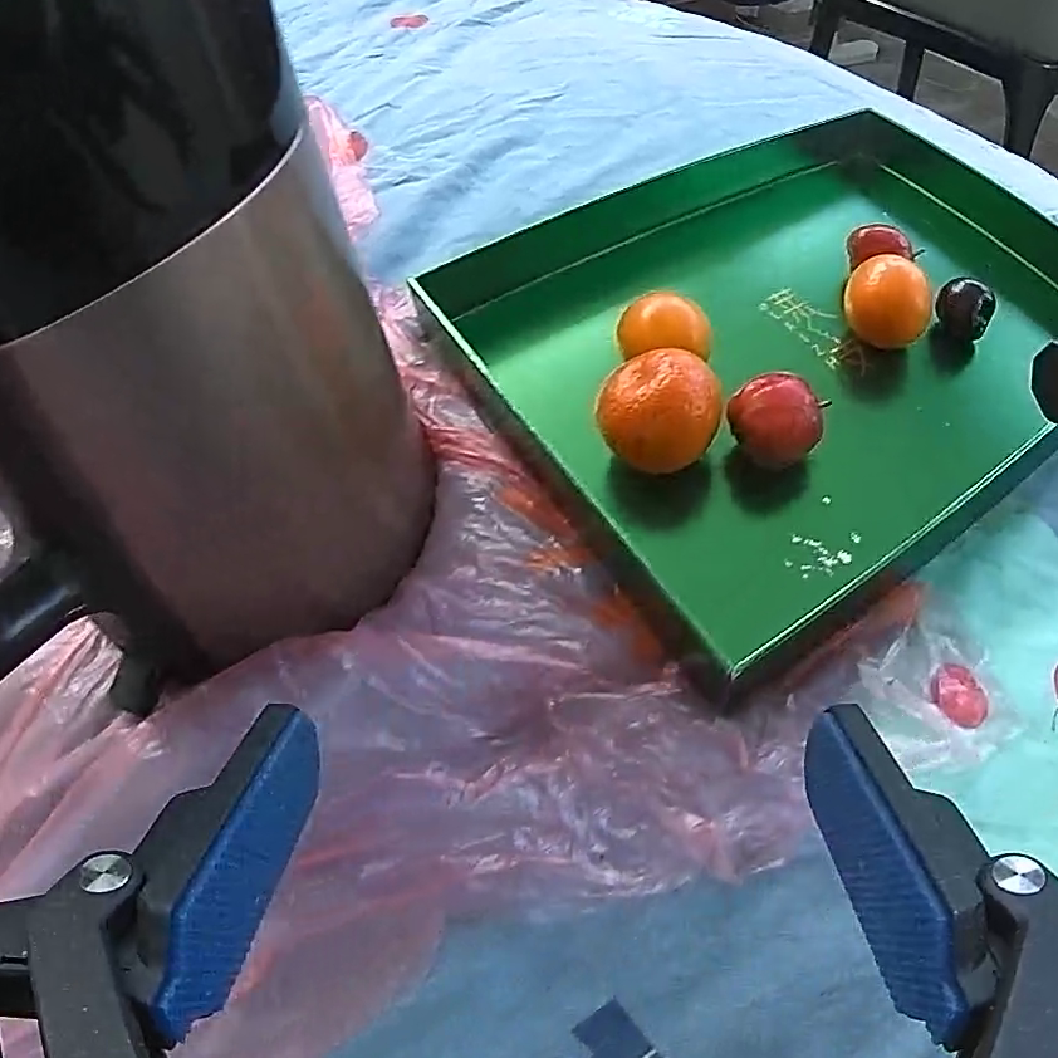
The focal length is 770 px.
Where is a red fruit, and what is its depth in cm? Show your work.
Pixel: (777, 415)
Opposite edges: (748, 381), (804, 456)
Size in pixels = √((804 − 748)² + (456 − 381)²) = 94 px
Physical size ≈ 3.4 cm
Distance = focal length × physical size / size in pixels = 770 × 3.4 / 94 = 27.9 cm
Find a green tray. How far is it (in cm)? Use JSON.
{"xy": [741, 562], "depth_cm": 26.7}
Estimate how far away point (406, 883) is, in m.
0.200
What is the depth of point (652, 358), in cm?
27.3
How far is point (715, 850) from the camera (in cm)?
20.0
